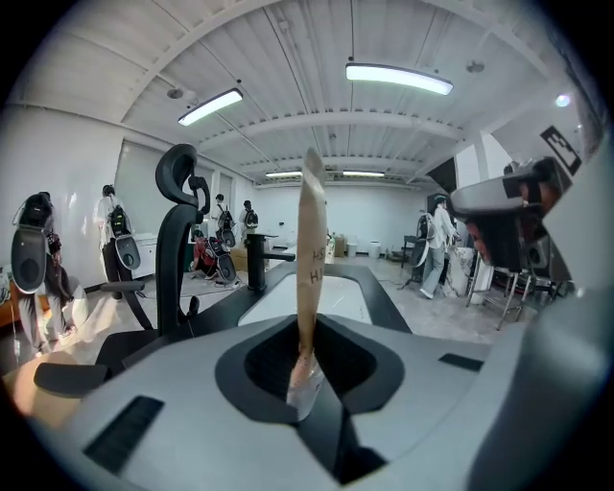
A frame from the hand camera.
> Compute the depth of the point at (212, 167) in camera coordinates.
3.21 m.
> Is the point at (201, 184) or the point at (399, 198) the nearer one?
Should be the point at (201, 184).
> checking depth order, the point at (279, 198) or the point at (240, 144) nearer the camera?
The point at (240, 144).
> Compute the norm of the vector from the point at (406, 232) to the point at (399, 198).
The distance is about 1.18 m.
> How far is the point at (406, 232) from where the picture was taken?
Around 4.34 m.
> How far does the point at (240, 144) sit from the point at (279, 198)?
~2.19 m
